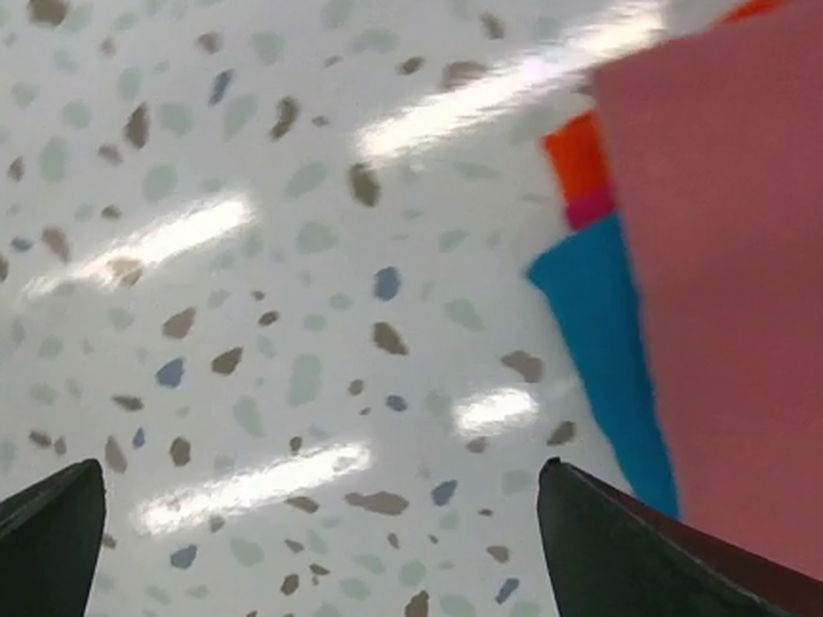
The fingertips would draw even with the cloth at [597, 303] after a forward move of 4.5 inches.
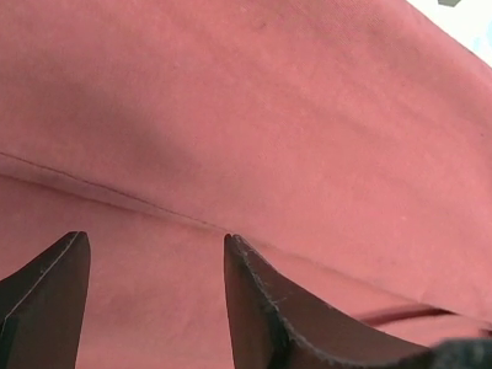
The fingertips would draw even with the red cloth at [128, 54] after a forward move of 2.4 inches.
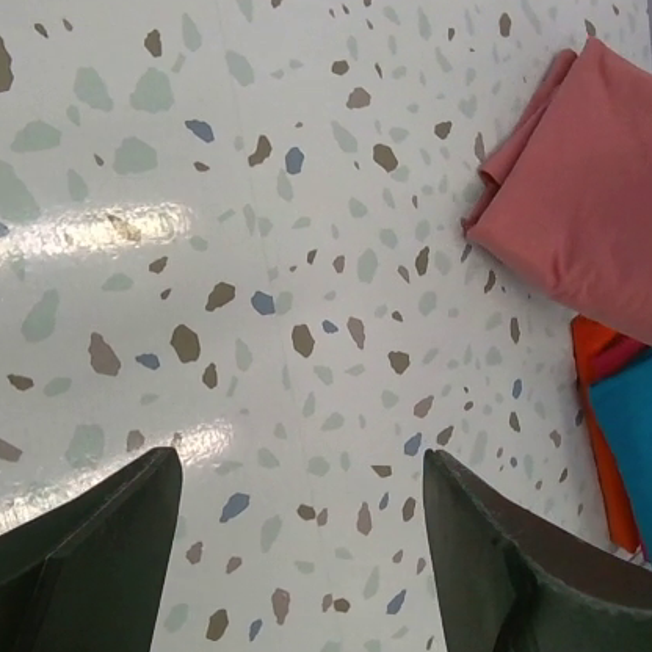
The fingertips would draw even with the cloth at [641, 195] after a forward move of 11.7 inches.
